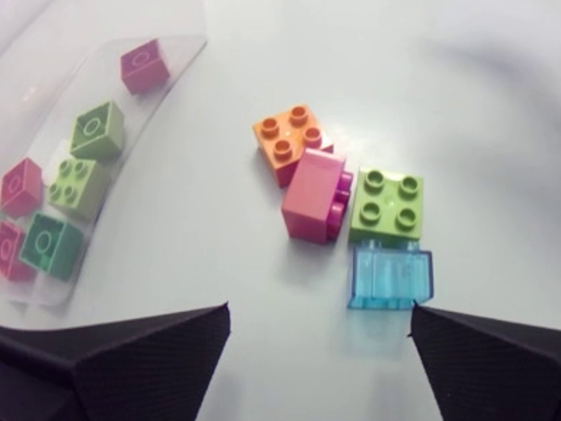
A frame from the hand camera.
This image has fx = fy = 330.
Taking the orange duplo brick @ (286,131) as the fixed target, in which direction, right or left, must the green brick @ (385,221) travel within the frame?
left

I need to know whether the green brick @ (385,221) is narrow enough for fingers that open to 50mm. Is it?
yes

Which way, up or down in the image, would the green brick @ (385,221) have to slide to end up at the orange duplo brick @ (286,131)?
up

